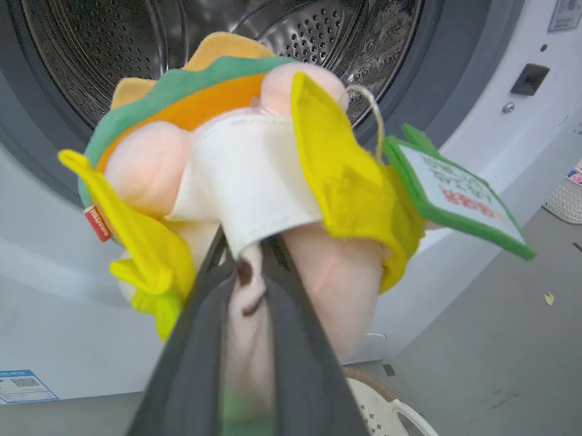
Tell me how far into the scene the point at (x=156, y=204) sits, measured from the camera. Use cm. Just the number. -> 9.9
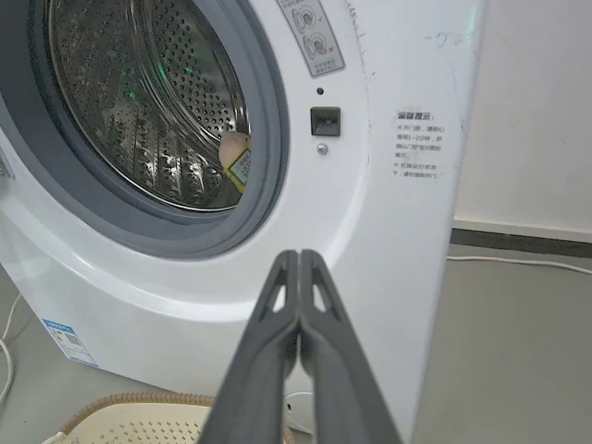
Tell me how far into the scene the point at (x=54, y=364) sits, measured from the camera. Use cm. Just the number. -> 71.5
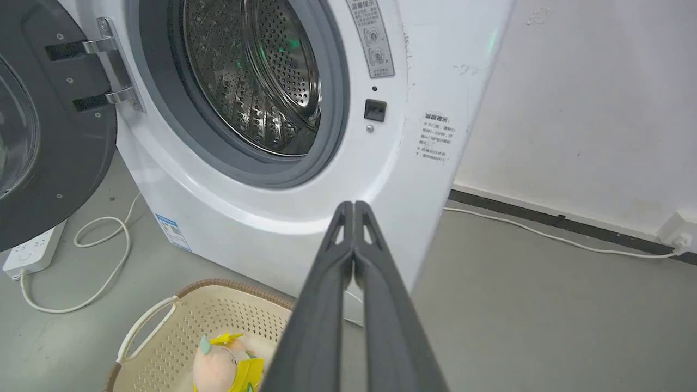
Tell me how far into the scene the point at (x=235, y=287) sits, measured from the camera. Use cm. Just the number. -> 48.1
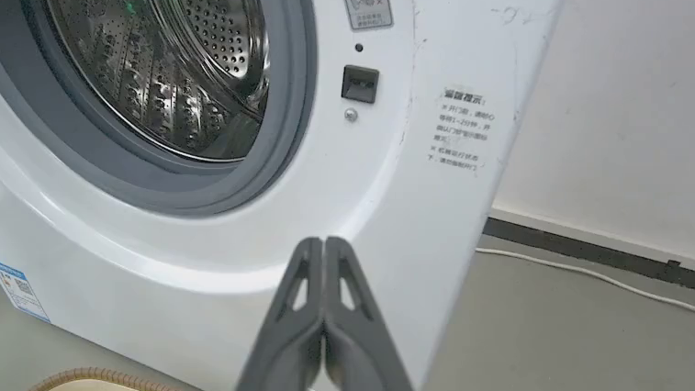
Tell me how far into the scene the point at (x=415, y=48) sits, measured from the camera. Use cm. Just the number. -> 25.3
